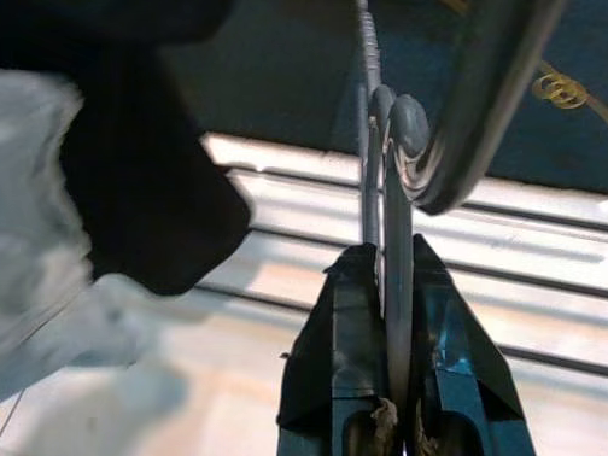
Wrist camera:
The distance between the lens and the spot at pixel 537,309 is 31 in.
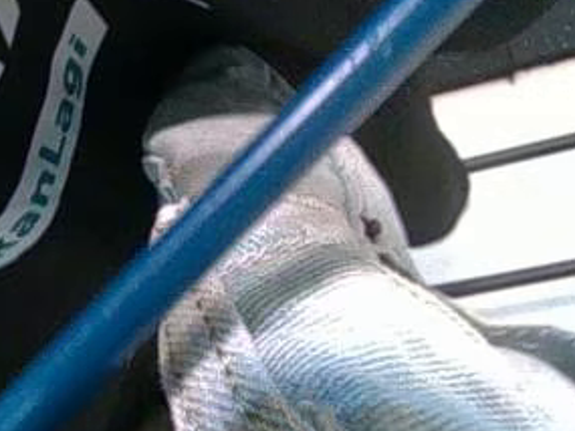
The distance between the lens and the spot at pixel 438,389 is 3 in.
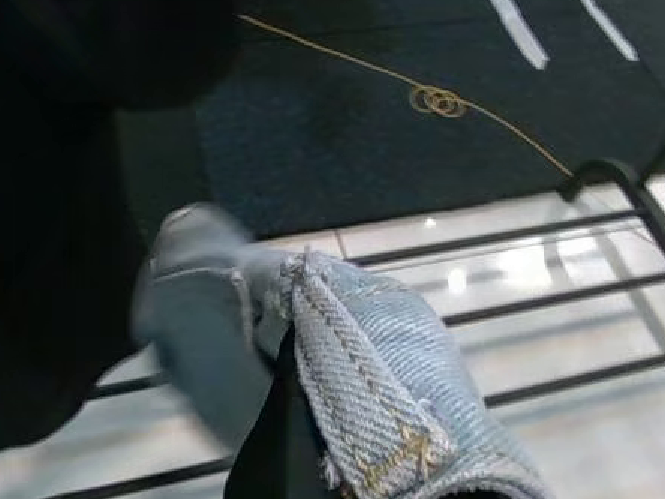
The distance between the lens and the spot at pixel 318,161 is 41 in.
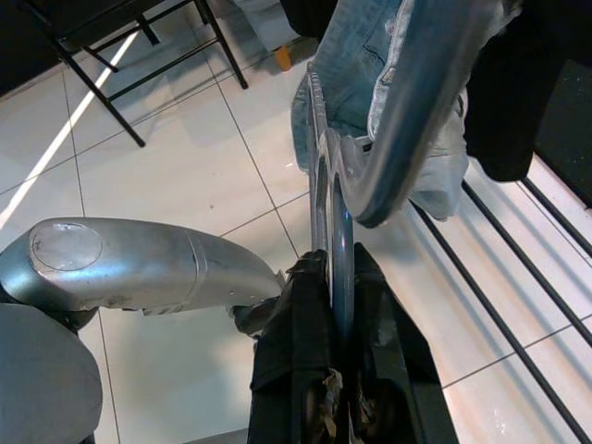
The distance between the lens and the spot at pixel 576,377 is 28 in.
